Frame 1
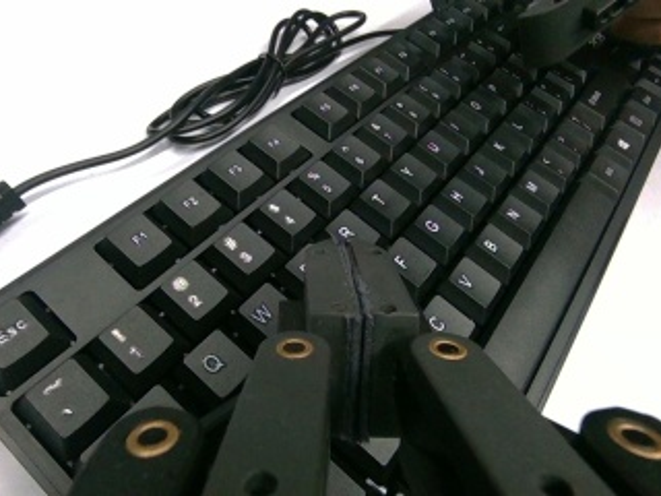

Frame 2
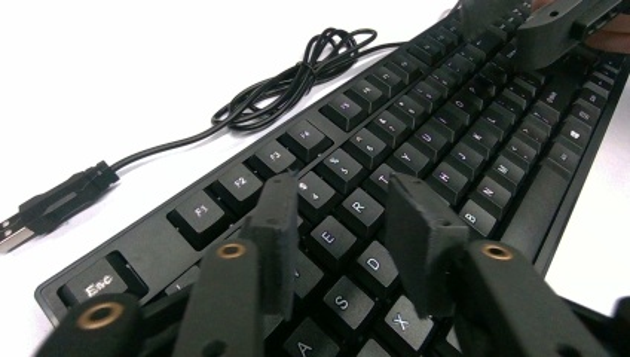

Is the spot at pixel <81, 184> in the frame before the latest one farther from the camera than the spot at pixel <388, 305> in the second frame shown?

yep

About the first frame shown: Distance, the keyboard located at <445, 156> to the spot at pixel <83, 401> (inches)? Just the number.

5.5

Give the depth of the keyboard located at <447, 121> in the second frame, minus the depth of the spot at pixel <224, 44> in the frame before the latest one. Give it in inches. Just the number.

-1.8

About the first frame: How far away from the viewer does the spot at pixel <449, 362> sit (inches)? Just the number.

2.7

